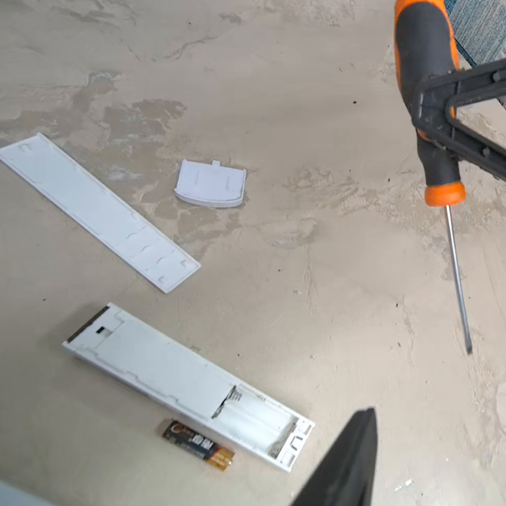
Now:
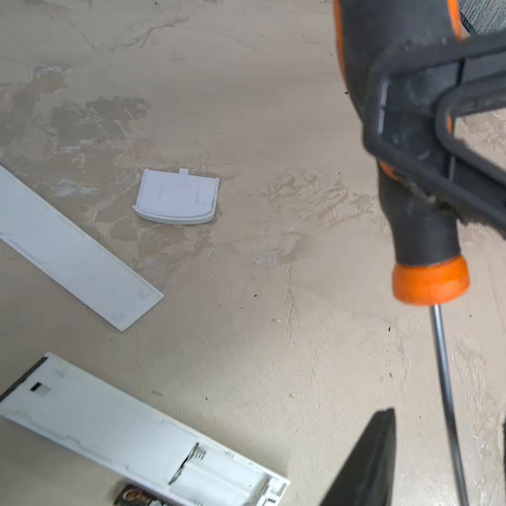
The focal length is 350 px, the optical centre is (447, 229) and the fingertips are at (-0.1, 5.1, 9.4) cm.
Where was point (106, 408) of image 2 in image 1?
[158, 350]
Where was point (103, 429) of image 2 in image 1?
[157, 367]
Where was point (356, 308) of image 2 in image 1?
[367, 285]
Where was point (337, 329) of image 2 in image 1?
[351, 302]
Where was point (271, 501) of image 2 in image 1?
[299, 438]
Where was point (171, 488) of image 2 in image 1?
[213, 421]
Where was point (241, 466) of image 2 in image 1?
[272, 409]
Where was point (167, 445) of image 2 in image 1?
[210, 384]
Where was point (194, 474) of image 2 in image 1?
[231, 413]
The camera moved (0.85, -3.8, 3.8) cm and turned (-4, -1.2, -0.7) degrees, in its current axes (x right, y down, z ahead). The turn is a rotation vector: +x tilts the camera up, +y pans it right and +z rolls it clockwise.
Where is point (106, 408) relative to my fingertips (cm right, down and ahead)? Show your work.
Same point in image 1: (158, 350)
Lens distortion: small
With the camera's turn undone = (158, 350) rotated by (4, 1.2, 0.7) degrees = (175, 318)
Disparity in y = 318 - 408 = -90 px
Pixels from centre = 318 - 229 = 89 px
Depth = (focal length × move down - pixels from centre × move ahead) / disparity = (350 × (-3.8) - 89 × 3.8) / (-90) = (-1330 - 338.2) / (-90) = -1668.2 / (-90) = 18.5 cm
Right of the camera ≈ -18.1 cm
Down from the camera ≈ 9.0 cm
From the fingertips = (right, down, depth) - fingertips = (-18.1, 9.0, 18.5) - (-0.1, 5.1, 9.4) = (-18.0, 3.9, 9.1) cm
Between the fingers? no
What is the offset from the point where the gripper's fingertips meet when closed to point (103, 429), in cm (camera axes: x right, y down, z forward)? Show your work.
Same point in image 1: (157, 367)
Lens distortion: small
With the camera's turn undone = (157, 367) rotated by (4, 1.2, 0.7) degrees = (174, 334)
Disparity in y = 334 - 429 = -95 px
Pixels from centre = 334 - 229 = 105 px
Depth = (focal length × move down - pixels from centre × move ahead) / disparity = (350 × (-3.8) - 105 × 3.8) / (-95) = (-1330 - 399) / (-95) = -1729 / (-95) = 18.2 cm
Right of the camera ≈ -18.0 cm
Down from the camera ≈ 9.9 cm
From the fingertips = (right, down, depth) - fingertips = (-18.0, 9.9, 18.2) - (-0.1, 5.1, 9.4) = (-17.9, 4.8, 8.8) cm
Between the fingers? no
